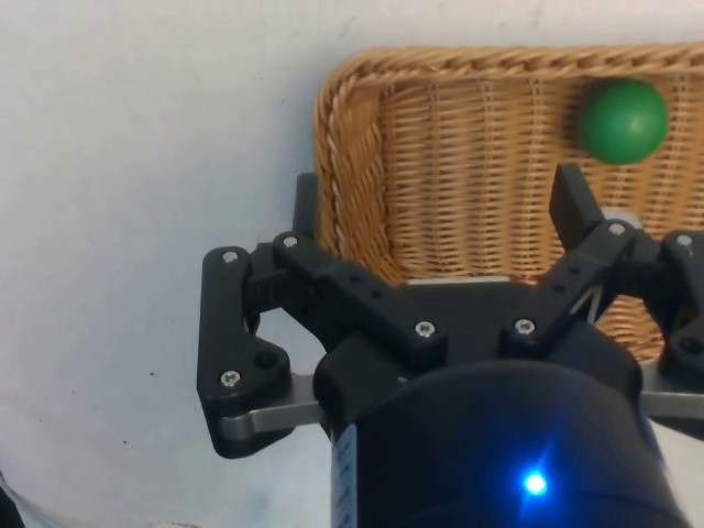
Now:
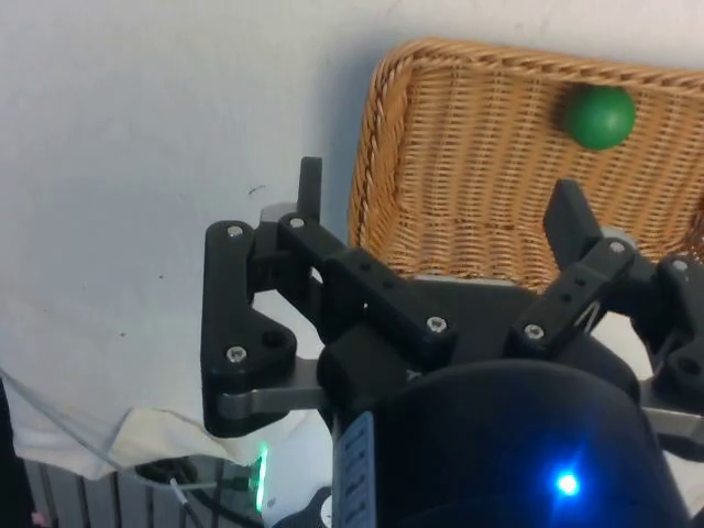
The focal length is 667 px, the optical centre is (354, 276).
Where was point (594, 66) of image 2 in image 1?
[594, 53]
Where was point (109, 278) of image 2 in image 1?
[98, 380]
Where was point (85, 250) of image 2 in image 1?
[66, 350]
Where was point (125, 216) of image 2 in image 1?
[100, 308]
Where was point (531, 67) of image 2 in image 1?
[511, 66]
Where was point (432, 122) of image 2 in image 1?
[417, 158]
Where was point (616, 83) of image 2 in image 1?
[628, 70]
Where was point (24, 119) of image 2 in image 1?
out of view
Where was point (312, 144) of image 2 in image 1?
[286, 203]
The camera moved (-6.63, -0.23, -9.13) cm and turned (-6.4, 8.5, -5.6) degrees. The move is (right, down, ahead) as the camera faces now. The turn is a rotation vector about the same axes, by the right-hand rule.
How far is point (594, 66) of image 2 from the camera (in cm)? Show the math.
In image 1: (594, 53)
Lens distortion: small
Without the rotation = (594, 53) rotated by (6.4, -8.5, 5.6) degrees = (519, -1)
Disparity in x = 519 - 594 = -75 px
Pixels from centre = 519 - 354 = 165 px
Depth = (focal length · move right - pixels from centre · move ahead) / disparity = (667 · (-6.63) - 165 · (-9.13)) / (-75) = (-4422.21 - (-1506.45)) / (-75) = -2915.76 / (-75) = 38.9 cm
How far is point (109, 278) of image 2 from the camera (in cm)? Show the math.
In image 1: (98, 380)
Lens distortion: small
Without the rotation = (98, 380) rotated by (6.4, -8.5, 5.6) degrees = (-26, 277)
Disparity in x = -26 - 109 = -135 px
Pixels from centre = -26 - 354 = -380 px
Depth = (focal length · move right - pixels from centre · move ahead) / disparity = (667 · (-6.63) - (-380) · (-9.13)) / (-135) = (-4422.21 - 3469.4) / (-135) = -7891.61 / (-135) = 58.5 cm
